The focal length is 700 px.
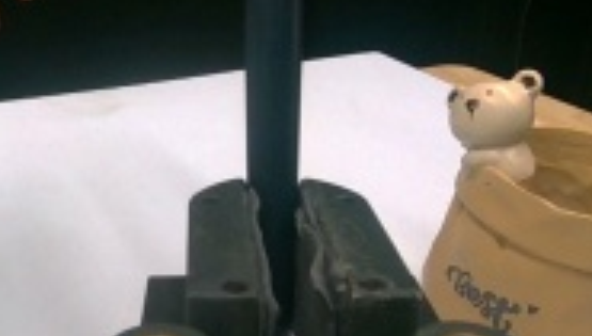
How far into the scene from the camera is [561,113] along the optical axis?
22.40 inches

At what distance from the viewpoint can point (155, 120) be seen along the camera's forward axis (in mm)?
471

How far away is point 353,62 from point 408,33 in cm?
90.1

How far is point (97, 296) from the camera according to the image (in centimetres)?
28.9

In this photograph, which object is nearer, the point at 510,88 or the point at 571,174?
the point at 510,88

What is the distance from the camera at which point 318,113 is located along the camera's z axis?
503 mm

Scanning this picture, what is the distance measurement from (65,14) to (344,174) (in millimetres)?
738

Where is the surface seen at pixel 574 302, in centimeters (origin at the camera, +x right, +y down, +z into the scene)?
(8.7, 4.3, 23.1)

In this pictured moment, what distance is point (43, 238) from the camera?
0.328 m

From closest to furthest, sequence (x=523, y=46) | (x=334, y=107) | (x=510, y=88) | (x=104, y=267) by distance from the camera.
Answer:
(x=510, y=88)
(x=104, y=267)
(x=334, y=107)
(x=523, y=46)

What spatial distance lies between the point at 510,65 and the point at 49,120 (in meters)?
1.255

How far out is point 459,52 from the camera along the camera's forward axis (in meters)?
1.534

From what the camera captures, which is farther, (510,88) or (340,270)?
(510,88)

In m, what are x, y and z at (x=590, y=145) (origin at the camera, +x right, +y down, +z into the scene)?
(0.110, -0.008, 0.278)

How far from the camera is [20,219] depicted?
1.118 feet

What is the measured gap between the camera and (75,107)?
48.1cm

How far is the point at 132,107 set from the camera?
0.489 metres

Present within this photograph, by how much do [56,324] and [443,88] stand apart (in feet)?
1.270

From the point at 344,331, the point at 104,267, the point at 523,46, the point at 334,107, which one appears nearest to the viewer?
the point at 344,331

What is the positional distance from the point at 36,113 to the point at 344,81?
24.1 cm

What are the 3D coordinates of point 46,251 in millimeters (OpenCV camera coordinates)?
(-118, 39, 317)

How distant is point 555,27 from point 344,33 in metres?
0.470
